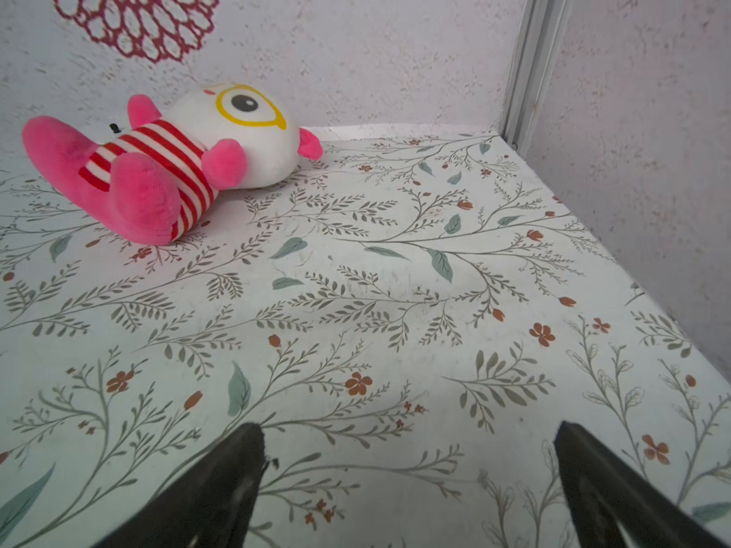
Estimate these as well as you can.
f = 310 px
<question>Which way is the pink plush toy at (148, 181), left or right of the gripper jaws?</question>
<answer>left</answer>
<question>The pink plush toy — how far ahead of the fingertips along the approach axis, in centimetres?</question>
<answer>15.5</answer>
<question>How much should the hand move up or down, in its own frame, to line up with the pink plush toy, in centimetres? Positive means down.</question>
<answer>-4.3</answer>
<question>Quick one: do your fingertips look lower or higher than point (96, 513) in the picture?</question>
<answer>higher</answer>
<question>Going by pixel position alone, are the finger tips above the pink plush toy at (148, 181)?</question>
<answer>no</answer>
